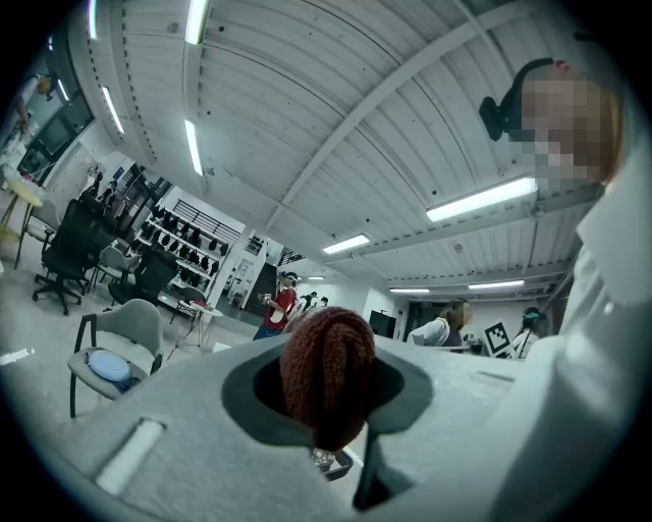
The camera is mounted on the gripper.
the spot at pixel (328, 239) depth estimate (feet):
12
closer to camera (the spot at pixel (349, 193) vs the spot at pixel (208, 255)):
spot at pixel (349, 193)
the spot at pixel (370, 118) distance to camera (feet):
4
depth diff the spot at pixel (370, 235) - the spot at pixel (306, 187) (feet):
2
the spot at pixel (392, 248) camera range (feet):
9
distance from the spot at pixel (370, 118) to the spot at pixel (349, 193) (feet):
4
